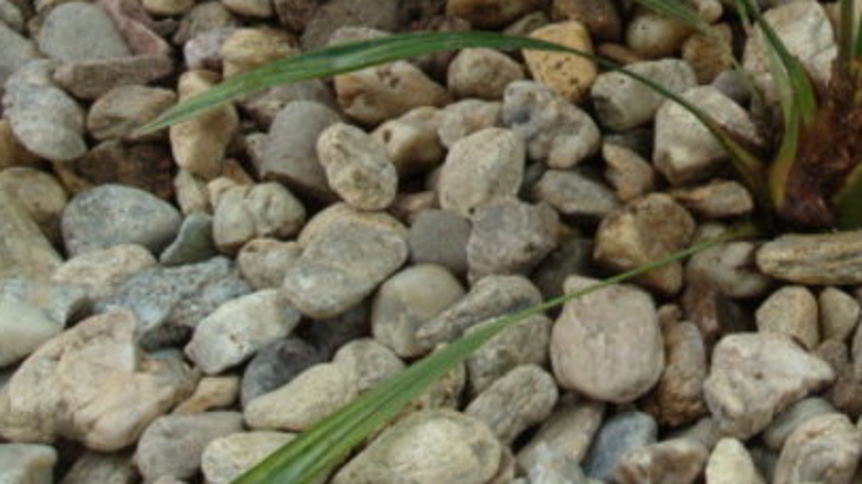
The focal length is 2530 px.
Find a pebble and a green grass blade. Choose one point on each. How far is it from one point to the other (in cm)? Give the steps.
Pebble: pixel (419, 465), depth ≈ 79.0 cm
Green grass blade: pixel (406, 52), depth ≈ 80.4 cm
Offset across the image ≈ 12.9 cm
Depth offset = 80.4 − 79.0 = 1.4 cm
Straight-line distance = √(offset across the image² + depth offset²) = √(12.9² + 1.4²) = 13.0 cm
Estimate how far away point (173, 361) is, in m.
0.846
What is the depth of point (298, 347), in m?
0.847
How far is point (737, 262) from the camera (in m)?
0.871
